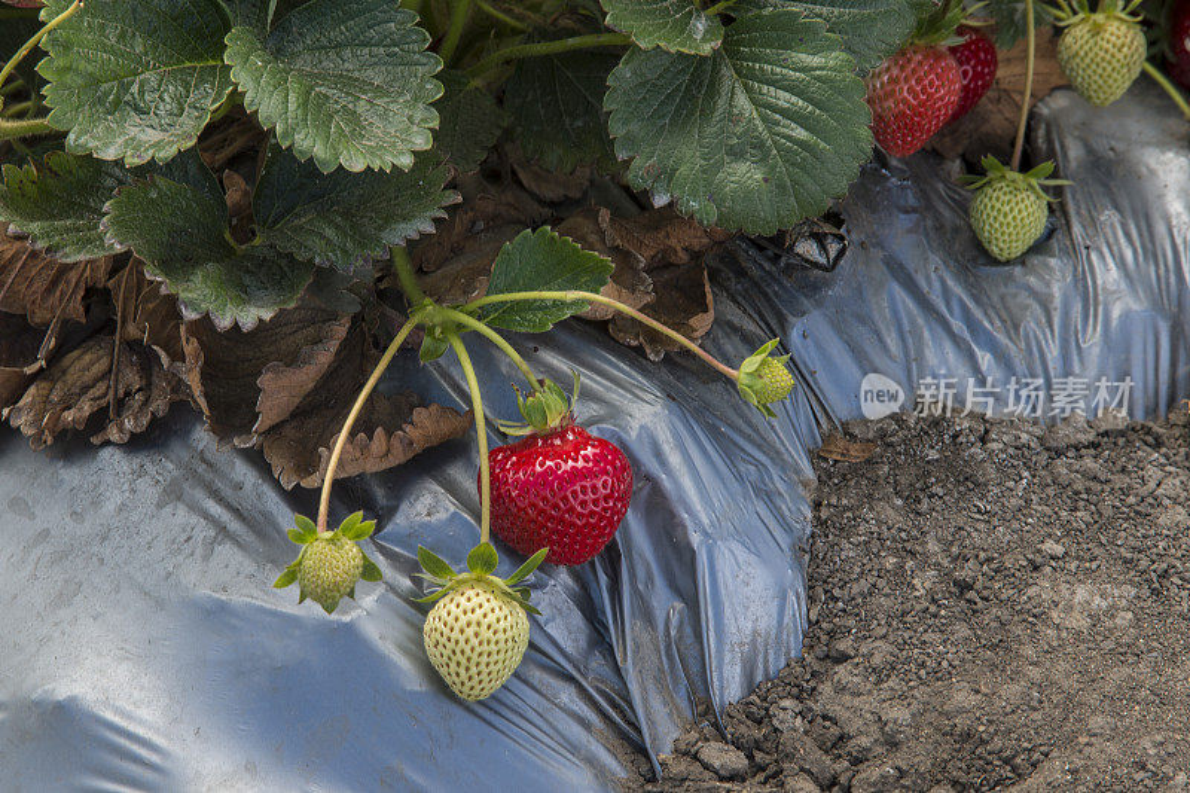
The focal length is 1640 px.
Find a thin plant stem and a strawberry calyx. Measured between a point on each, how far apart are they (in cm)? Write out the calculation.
Thin plant stem: pixel (619, 308), depth ≈ 41.3 cm
Strawberry calyx: pixel (476, 575), depth ≈ 40.2 cm
Difference in the image plane ≈ 7.4 cm
Depth difference = 41.3 - 40.2 = 1.1 cm
Distance = √(difference in the image plane² + depth difference²) = √(7.4² + 1.1²) = 7.5 cm
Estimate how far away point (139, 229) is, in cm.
41.7
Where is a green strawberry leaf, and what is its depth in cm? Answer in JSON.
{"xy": [745, 122], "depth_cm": 44.9}
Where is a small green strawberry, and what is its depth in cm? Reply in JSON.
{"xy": [476, 621], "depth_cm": 39.4}
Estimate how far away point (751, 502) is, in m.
0.482
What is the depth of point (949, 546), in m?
0.489
